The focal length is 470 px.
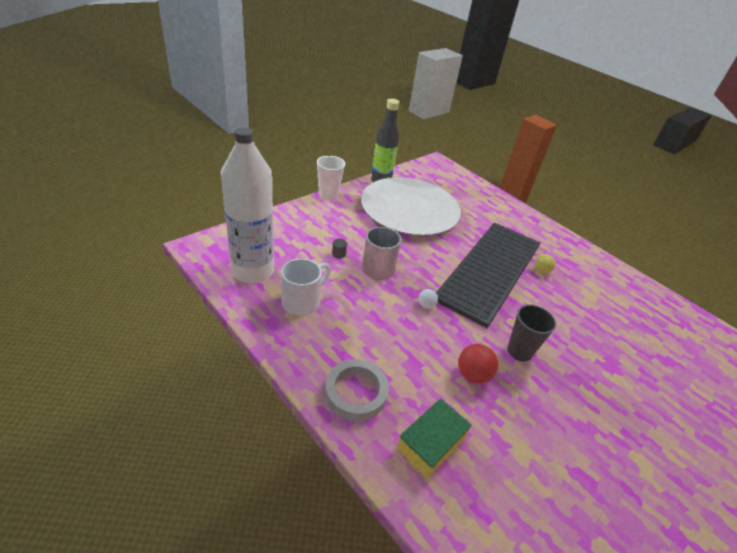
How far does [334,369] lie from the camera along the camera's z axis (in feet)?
2.619

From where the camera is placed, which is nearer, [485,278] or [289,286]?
[289,286]

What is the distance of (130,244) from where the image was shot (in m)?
1.909

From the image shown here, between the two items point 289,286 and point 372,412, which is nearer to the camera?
point 372,412

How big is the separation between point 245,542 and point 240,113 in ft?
7.293

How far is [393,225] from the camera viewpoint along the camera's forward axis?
3.794ft

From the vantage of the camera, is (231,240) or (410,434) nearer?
(410,434)

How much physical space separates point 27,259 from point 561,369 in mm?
1894

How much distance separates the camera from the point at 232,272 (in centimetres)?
96.6

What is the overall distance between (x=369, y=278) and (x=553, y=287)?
42.8cm

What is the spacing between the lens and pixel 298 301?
886 millimetres

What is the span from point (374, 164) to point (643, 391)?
2.735ft

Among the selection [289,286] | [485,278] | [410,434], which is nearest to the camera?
[410,434]

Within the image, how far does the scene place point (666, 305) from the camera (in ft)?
3.492

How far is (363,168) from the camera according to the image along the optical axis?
2.591 m

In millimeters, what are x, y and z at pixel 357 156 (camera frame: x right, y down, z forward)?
(-67, -693, 2680)

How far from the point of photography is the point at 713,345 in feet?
3.223

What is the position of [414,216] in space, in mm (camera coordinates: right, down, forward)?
(118, -157, 1206)

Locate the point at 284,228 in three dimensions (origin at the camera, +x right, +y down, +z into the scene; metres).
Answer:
(-0.199, -0.113, 1.110)

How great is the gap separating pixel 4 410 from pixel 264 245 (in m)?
1.022

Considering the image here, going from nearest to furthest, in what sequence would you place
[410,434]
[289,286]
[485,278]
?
[410,434] < [289,286] < [485,278]

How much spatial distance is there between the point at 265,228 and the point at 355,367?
314 millimetres

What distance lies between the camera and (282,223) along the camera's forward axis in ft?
3.685
